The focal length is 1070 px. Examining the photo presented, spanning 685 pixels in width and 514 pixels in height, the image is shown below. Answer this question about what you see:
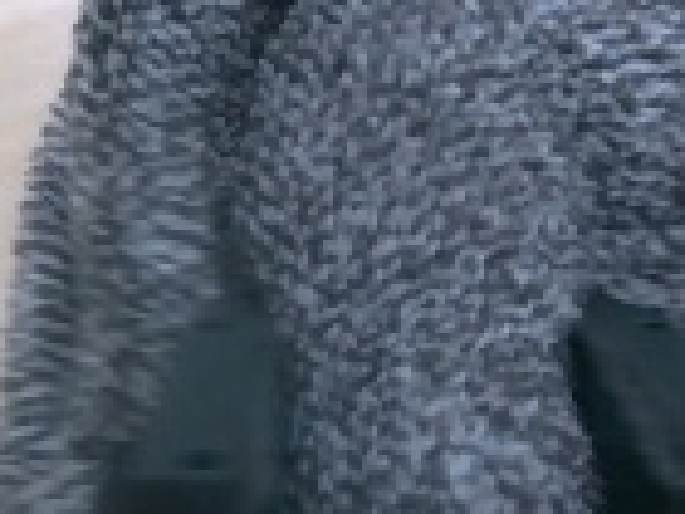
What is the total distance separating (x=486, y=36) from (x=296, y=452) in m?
0.039

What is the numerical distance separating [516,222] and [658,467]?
2.4 cm

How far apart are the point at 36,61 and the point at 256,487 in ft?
0.300

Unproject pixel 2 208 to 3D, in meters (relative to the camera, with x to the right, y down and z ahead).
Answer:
(-0.041, -0.006, 0.129)

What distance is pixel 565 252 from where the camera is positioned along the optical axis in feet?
0.288

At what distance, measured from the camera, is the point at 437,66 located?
90 millimetres

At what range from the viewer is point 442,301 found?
0.081 meters

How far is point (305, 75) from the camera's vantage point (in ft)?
0.296

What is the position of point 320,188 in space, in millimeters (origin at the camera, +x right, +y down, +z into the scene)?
(-2, -5, 86)

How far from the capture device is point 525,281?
8.4cm

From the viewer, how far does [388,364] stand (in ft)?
0.257

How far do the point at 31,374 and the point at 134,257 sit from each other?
1.7 cm

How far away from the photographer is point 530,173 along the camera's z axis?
3.47 inches

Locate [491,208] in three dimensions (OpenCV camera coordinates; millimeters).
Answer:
(12, -4, 86)

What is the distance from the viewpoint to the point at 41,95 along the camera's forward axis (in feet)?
0.455

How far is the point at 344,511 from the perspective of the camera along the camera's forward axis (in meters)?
0.073
